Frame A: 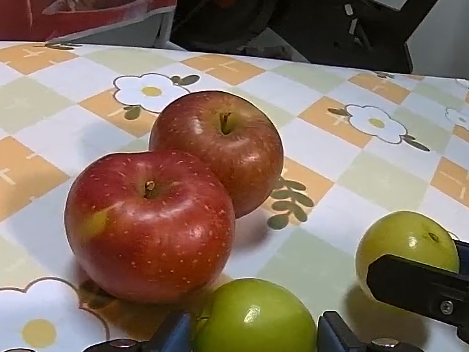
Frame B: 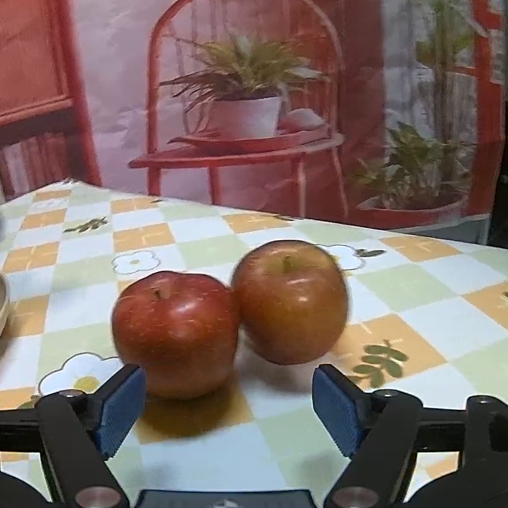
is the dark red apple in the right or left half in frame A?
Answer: left
